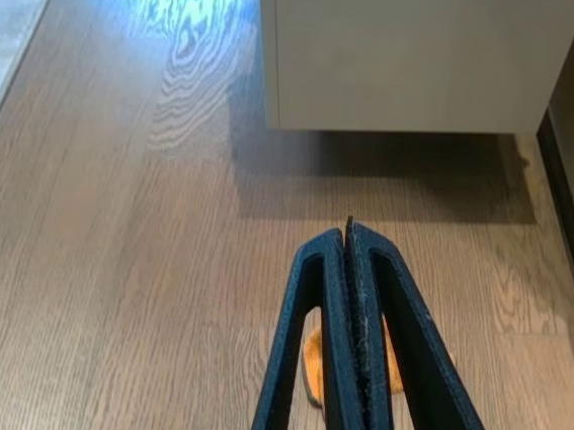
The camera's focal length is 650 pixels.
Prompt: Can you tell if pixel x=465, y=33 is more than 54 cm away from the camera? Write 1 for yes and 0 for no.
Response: 1

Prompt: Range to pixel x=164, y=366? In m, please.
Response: around 0.807 m

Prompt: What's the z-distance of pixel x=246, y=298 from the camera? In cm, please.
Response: around 87.3 cm

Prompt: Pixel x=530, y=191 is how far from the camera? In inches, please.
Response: around 39.6 in

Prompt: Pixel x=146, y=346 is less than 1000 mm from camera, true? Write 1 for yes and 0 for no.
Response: 1

